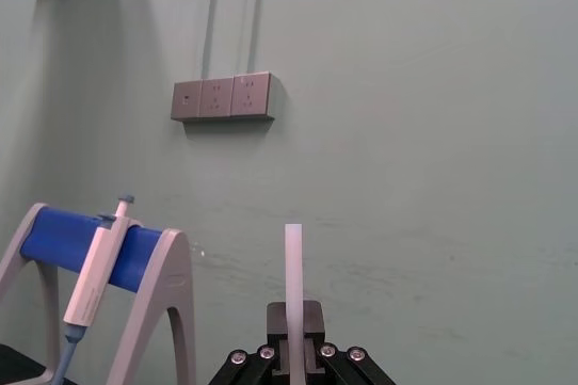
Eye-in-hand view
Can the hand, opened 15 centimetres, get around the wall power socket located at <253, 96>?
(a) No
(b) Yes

b

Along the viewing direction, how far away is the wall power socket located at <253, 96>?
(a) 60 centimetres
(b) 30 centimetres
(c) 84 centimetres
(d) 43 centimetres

c

